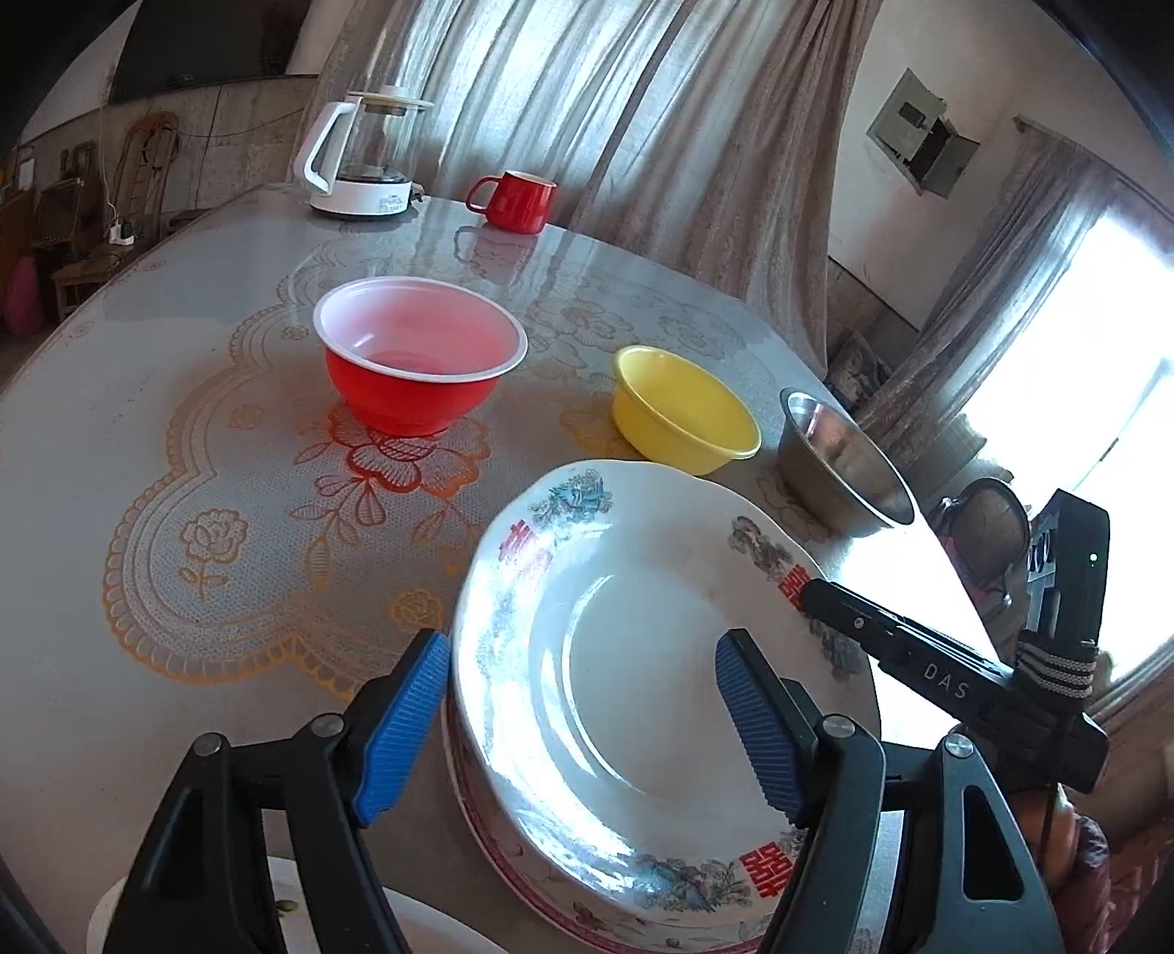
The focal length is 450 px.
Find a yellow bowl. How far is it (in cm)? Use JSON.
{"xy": [687, 395], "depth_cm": 33.8}
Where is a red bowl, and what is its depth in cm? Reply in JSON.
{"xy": [417, 352], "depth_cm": 25.0}
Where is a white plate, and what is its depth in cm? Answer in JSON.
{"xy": [601, 594], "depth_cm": 19.4}
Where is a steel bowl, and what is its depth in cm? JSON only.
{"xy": [817, 465], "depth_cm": 30.6}
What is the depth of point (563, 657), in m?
0.169
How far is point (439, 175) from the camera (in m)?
1.264
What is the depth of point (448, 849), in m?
0.112
